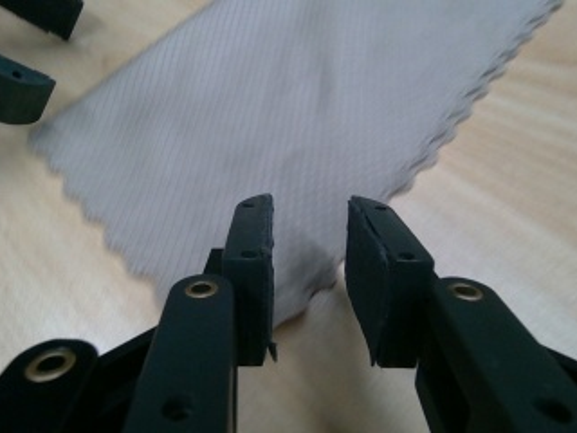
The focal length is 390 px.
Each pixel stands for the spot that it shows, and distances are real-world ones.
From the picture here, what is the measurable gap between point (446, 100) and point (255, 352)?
123 mm

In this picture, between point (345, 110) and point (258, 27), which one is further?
point (258, 27)

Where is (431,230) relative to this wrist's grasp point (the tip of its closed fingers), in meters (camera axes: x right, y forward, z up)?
(0.039, 0.011, 0.002)

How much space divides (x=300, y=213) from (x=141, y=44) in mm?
116

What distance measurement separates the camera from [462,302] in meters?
0.066

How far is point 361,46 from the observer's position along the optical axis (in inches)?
6.65

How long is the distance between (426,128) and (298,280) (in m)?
0.075

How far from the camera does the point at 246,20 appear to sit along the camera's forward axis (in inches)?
7.16

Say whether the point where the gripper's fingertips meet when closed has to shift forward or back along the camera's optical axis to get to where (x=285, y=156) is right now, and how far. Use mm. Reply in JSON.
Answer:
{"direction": "forward", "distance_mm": 29}

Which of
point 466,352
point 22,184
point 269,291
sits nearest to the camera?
point 466,352

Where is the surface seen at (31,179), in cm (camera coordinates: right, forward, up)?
(-9.5, 14.2, 1.4)

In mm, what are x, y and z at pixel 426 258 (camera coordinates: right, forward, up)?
(25, 71, -8)

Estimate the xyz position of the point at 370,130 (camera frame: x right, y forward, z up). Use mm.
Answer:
(30, 145, 32)

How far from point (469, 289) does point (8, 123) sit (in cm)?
15.8

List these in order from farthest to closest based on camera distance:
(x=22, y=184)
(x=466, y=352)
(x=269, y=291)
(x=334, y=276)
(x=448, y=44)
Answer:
(x=448, y=44) > (x=22, y=184) > (x=334, y=276) > (x=269, y=291) > (x=466, y=352)

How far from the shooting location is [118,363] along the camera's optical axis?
6.2cm

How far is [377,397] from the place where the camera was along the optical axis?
0.332 feet

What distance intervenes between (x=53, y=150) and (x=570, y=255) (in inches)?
7.14

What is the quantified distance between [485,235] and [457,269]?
0.016 meters

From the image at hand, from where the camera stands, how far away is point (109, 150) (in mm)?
147

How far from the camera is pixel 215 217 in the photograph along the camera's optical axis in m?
0.130

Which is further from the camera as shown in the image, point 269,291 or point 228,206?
point 228,206

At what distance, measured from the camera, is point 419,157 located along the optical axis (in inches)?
5.43

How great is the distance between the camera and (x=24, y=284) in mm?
122

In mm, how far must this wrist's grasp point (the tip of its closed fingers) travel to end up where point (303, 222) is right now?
16

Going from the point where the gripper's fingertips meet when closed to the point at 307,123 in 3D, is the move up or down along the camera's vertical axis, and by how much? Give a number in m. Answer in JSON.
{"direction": "up", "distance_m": 0.042}
